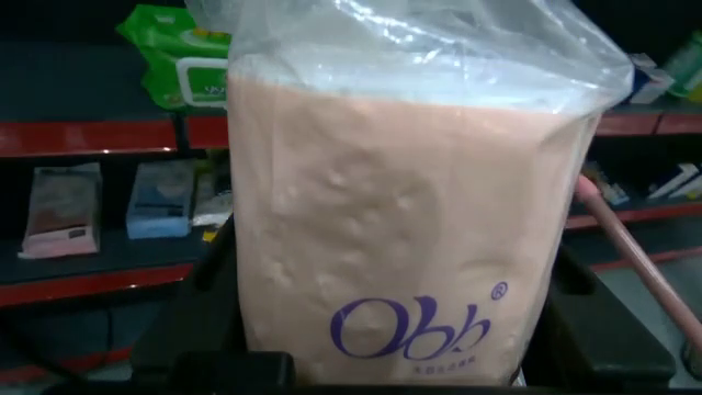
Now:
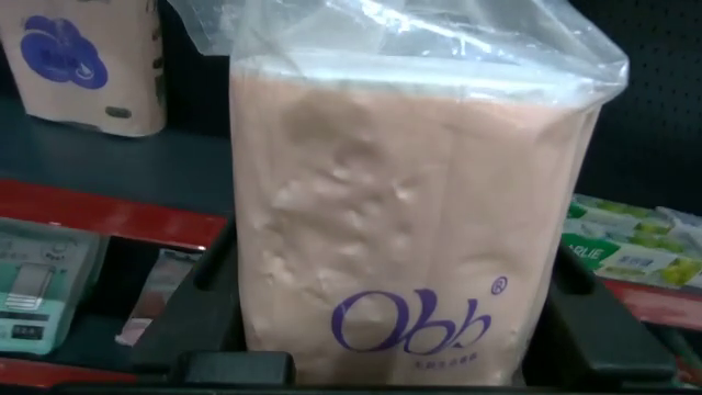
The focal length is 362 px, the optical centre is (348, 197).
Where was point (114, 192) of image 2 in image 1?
out of view
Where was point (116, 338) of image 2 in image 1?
[19, 255]
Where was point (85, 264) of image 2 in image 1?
out of view
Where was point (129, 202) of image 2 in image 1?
out of view
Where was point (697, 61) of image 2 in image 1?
out of view
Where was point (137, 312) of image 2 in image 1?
[33, 227]
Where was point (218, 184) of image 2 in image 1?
[38, 93]
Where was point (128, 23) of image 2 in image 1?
out of view
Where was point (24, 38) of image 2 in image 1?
out of view
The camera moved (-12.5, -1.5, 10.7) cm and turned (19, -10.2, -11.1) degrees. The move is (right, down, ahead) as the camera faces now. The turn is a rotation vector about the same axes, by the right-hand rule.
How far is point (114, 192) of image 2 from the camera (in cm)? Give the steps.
In image 1: out of view, so can't triangulate
Depth by eye ~ 37.3 cm
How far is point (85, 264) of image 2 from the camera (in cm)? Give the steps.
In image 1: out of view, so can't triangulate
Depth by eye ~ 66.3 cm
